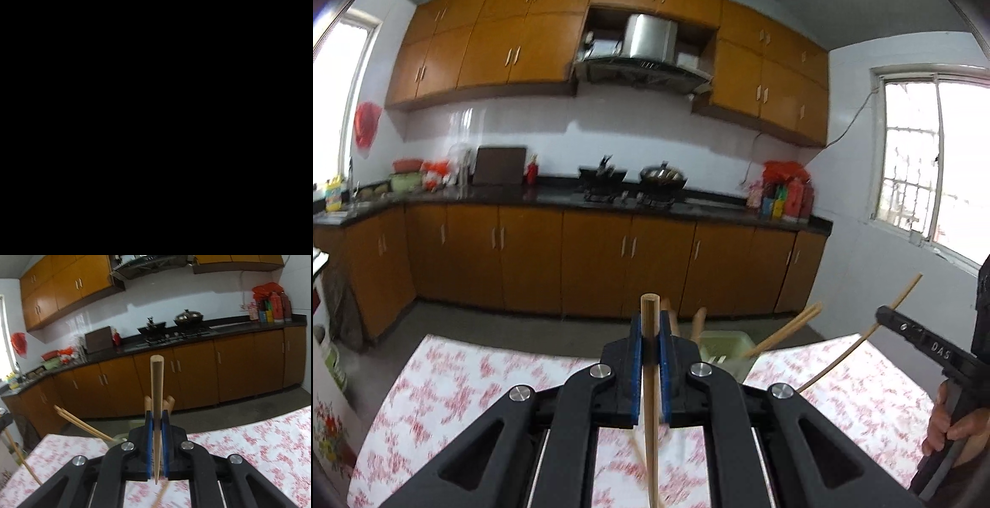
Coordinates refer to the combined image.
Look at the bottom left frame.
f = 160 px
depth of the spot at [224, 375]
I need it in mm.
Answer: 1435 mm.
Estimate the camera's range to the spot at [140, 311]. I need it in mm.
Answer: 1850 mm.
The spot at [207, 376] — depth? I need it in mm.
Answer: 1464 mm.
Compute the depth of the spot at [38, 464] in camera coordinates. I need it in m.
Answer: 0.422 m.
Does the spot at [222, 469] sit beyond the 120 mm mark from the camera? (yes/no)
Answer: No.
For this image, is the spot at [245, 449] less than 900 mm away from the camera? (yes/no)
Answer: Yes.
